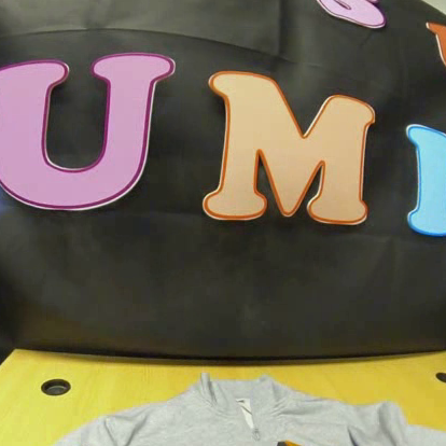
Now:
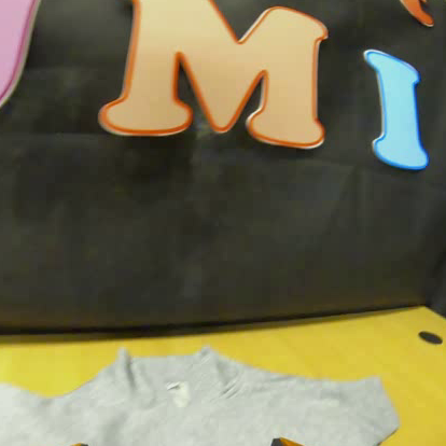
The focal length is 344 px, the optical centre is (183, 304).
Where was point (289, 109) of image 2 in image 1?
[340, 193]
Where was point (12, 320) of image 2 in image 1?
[120, 345]
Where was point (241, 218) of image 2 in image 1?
[299, 280]
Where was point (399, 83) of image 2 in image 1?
[435, 156]
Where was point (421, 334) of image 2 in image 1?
[438, 374]
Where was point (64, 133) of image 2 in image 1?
[174, 212]
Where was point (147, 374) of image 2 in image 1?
[222, 391]
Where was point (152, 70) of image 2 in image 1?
[239, 166]
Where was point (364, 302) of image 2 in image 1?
[394, 346]
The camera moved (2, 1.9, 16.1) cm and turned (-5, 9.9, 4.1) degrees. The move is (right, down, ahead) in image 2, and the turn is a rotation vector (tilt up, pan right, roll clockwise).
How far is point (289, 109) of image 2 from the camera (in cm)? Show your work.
In image 1: (340, 193)
Lens distortion: too large to triangulate
Estimated depth ~ 38.3 cm
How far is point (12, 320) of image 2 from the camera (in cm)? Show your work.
In image 1: (120, 345)
Lens distortion: too large to triangulate
Estimated depth ~ 43.1 cm
